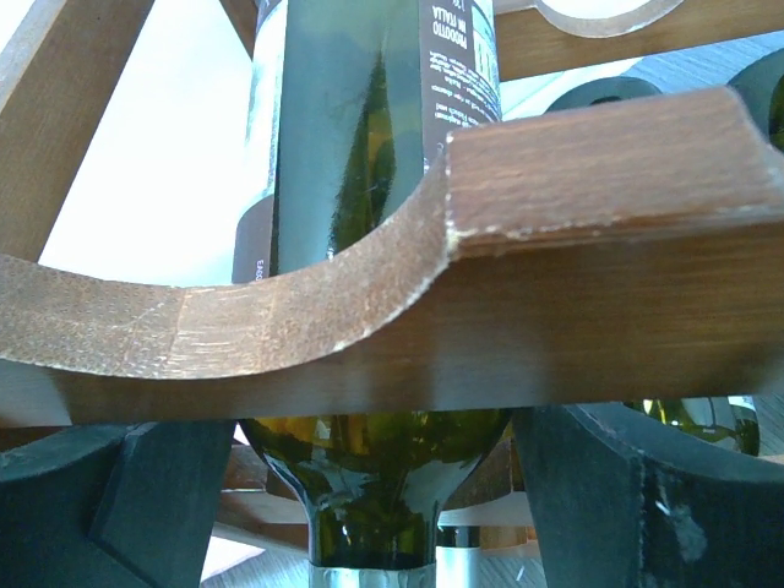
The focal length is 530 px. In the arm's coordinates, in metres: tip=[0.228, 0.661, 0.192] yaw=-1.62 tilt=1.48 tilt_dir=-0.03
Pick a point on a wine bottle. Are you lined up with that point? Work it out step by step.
Wine bottle: at (733, 423)
Where the gripper would land, going straight down: (371, 364)
Error right in the image ≈ 0.132 m
Error up in the image ≈ 0.020 m, ignoring height (the point only appears below the landing spot because of the viewpoint)
Image right, in the arm's axes = (cos(yaw), sin(yaw)) = (cos(-1.62), sin(-1.62)) = (-0.049, -0.999)
Image up, in the arm's axes = (-sin(yaw), cos(yaw)) = (0.999, -0.049)
Move = error right × image right + error up × image up = 0.132 × (-0.049, -0.999) + 0.020 × (0.999, -0.049) = (0.014, -0.133) m
Target = tip + move = (0.228, 0.661) + (0.014, -0.133) = (0.242, 0.528) m
Length of the move = √(0.014² + (-0.133)²) = 0.134 m
Lined up (within 0.02 m)? 0.134 ≥ 0.02, so no
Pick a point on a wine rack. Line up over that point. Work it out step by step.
Wine rack: at (700, 272)
Where the gripper would land, going straight down: (371, 364)
Error right in the image ≈ 0.059 m
Error up in the image ≈ -0.037 m, ignoring height (the point only appears above the landing spot because of the viewpoint)
Image right, in the arm's axes = (cos(yaw), sin(yaw)) = (cos(-1.62), sin(-1.62)) = (-0.049, -0.999)
Image up, in the arm's axes = (-sin(yaw), cos(yaw)) = (0.999, -0.049)
Move = error right × image right + error up × image up = 0.059 × (-0.049, -0.999) + (-0.037) × (0.999, -0.049) = (-0.040, -0.057) m
Target = tip + move = (0.228, 0.661) + (-0.040, -0.057) = (0.188, 0.604) m
Length of the move = √((-0.040)² + (-0.057)²) = 0.070 m
Lined up to begin with (within 0.02 m)? 0.070 ≥ 0.02, so no
